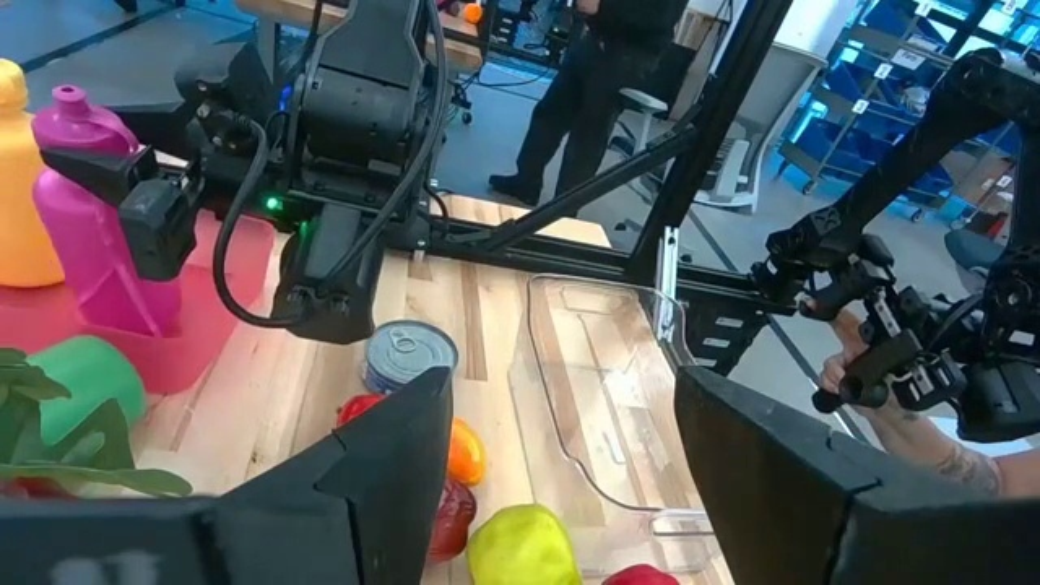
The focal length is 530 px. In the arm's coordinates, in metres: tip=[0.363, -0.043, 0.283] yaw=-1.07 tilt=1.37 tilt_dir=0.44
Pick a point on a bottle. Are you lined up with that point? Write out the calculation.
Bottle: at (90, 212)
Where the gripper would land if lowered vertically: below the image
Offset right in the image ≈ -0.273 m
Offset up in the image ≈ 0.238 m
Image right, in the arm's axes = (cos(yaw), sin(yaw)) = (cos(-1.07), sin(-1.07)) = (0.480, -0.877)
Image up, in the arm's axes = (-sin(yaw), cos(yaw)) = (0.877, 0.480)
Move = offset right × image right + offset up × image up = -0.273 × (0.480, -0.877) + 0.238 × (0.877, 0.480) = (0.078, 0.354) m
Goal = tip + move = (0.363, -0.043) + (0.078, 0.354) = (0.441, 0.311) m
Length of the move = √(0.078² + 0.354²) = 0.362 m
Lined up (within 0.02 m)? 0.362 ≥ 0.02, so no
